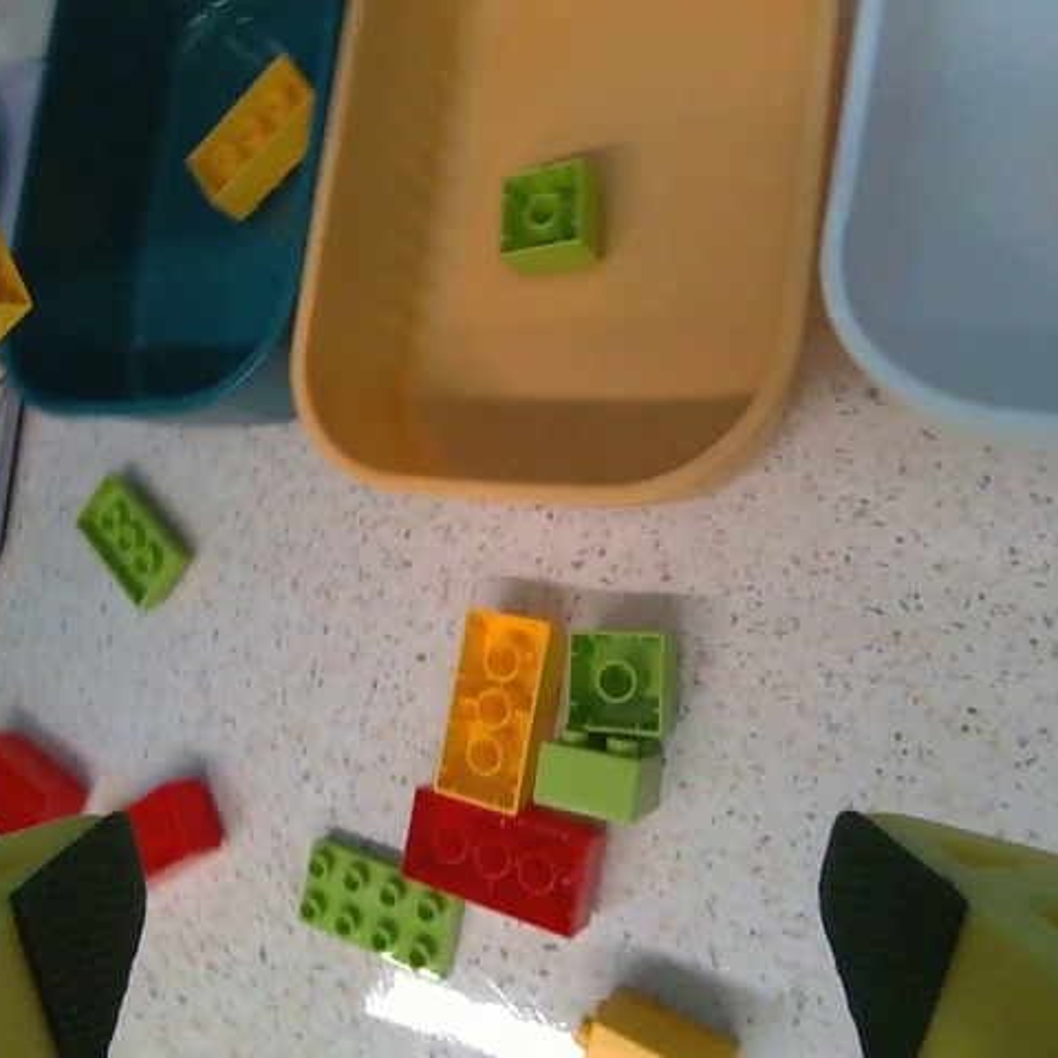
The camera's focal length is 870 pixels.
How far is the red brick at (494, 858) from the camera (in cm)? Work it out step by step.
Actual size ≈ 6.7 cm
Endpoints: (406, 838), (599, 883)
Size in the image = √((599 - 406)² + (883 - 838)²) = 198 px
Distance from the camera = focal length × actual size / size in the image = 870 × 6.7 / 198 = 29.4 cm
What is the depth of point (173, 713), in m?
0.38
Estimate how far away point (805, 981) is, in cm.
25.5
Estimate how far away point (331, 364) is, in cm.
29.8
